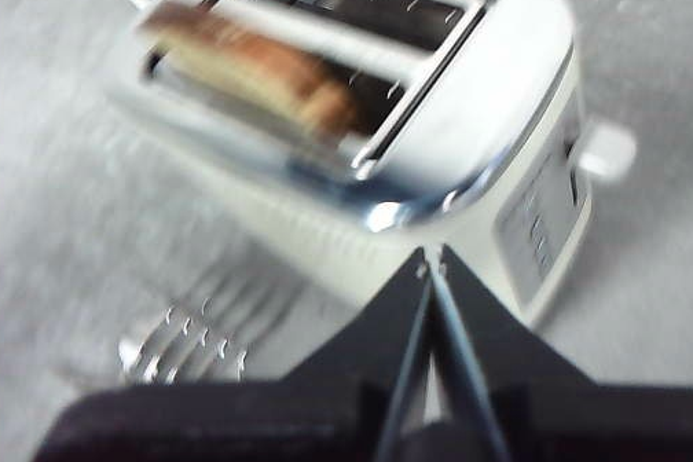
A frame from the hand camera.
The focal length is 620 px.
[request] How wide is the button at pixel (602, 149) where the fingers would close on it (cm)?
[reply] 2.5 centimeters
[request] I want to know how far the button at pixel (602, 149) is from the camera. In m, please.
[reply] 0.290 meters
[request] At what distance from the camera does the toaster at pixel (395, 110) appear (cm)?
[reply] 26.9 centimeters
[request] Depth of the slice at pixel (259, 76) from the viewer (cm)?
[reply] 26.9 centimeters
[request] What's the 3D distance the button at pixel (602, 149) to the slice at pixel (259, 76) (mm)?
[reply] 159 millimeters
